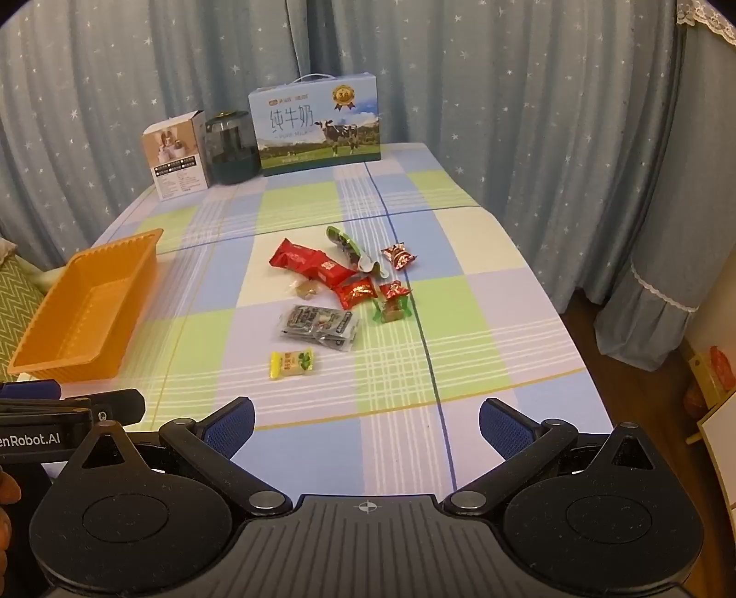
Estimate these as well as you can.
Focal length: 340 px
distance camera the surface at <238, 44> about 67.7 centimetres
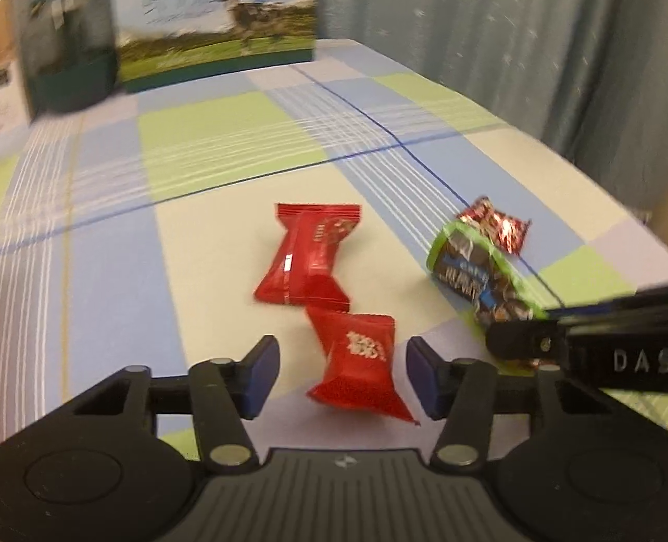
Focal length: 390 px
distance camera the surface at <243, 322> about 20.2 centimetres
